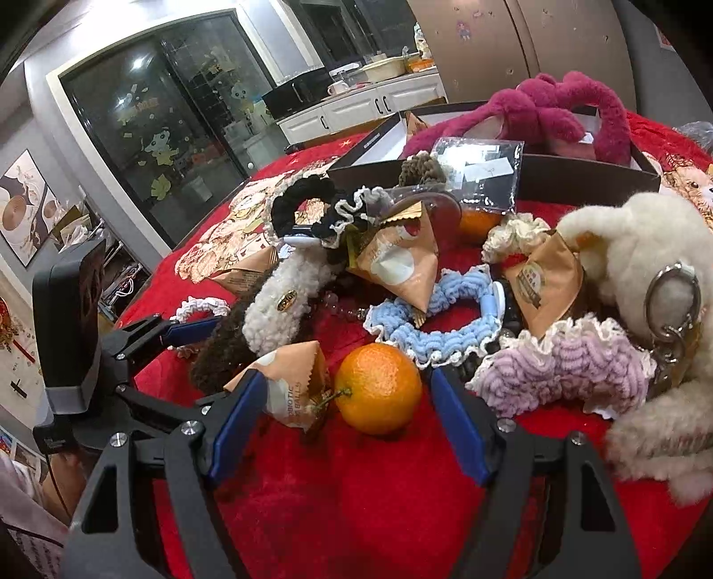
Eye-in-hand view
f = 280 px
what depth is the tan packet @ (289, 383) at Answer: 0.112 m
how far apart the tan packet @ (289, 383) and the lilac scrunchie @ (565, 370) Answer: 0.107 m
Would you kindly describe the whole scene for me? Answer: A black gripper with blue pads reaches over a table covered in red cloth, where scrunchies, tan packets, plush items and an orange fruit are piled together. A dark box with a pink plush toy sits towards the back. Behind the table are glass sliding doors and a white cabinet with various items on its counter.
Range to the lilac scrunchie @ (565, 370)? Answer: 0.066 m
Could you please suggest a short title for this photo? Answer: Robot gripper over a cluttered red table
